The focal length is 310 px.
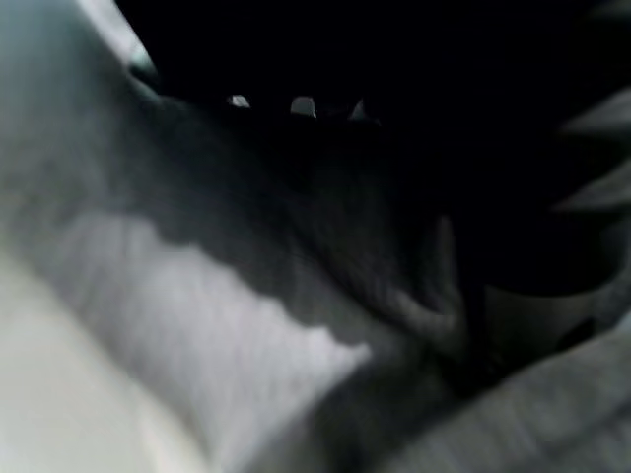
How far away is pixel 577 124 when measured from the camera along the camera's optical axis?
8.7 centimetres

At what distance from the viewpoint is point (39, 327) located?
132 millimetres

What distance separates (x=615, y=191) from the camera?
3.58 inches

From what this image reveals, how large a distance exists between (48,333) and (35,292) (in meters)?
0.020

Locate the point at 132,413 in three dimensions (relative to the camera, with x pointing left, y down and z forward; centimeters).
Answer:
(6.1, 5.2, 10.1)

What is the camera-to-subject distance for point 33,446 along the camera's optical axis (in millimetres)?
80

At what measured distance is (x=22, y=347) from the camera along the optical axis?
98 mm

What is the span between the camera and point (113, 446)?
9.2cm

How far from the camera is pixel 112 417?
0.315ft

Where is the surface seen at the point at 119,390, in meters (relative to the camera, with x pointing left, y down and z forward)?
(0.068, 0.046, 0.104)

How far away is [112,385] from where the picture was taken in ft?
0.343

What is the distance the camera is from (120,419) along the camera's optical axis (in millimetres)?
97

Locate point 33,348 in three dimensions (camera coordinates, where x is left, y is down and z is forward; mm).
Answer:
(102, 33, 109)
